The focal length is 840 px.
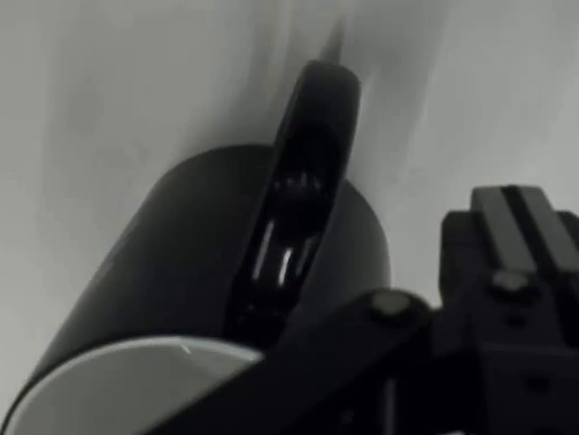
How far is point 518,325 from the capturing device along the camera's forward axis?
0.117m

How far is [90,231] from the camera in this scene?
0.897ft

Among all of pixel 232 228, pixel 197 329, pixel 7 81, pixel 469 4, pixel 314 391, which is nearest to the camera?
pixel 314 391

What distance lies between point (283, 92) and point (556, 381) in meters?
0.160

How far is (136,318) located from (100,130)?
10.0 centimetres

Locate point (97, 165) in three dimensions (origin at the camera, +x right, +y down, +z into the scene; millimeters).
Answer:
(-58, -16, 263)

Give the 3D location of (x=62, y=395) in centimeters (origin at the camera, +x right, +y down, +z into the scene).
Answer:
(-4.5, 3.5, 17.7)

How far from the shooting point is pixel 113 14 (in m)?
0.241

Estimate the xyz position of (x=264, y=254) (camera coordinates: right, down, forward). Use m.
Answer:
(-0.005, 0.007, 0.173)

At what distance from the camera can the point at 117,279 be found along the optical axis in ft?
0.633

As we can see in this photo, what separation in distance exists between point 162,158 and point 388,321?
15.5 centimetres

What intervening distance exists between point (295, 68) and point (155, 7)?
0.141 ft

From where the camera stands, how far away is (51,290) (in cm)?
28.5

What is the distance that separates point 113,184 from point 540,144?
0.427 feet

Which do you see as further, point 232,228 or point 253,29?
point 253,29

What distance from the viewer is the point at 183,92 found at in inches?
9.79

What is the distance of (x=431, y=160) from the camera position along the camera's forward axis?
0.812 feet

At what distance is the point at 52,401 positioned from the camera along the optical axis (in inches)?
6.99

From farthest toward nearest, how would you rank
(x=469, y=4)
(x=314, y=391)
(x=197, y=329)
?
(x=469, y=4) > (x=197, y=329) > (x=314, y=391)

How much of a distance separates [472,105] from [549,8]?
35mm

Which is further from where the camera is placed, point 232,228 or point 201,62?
point 201,62

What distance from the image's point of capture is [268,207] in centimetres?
17.5
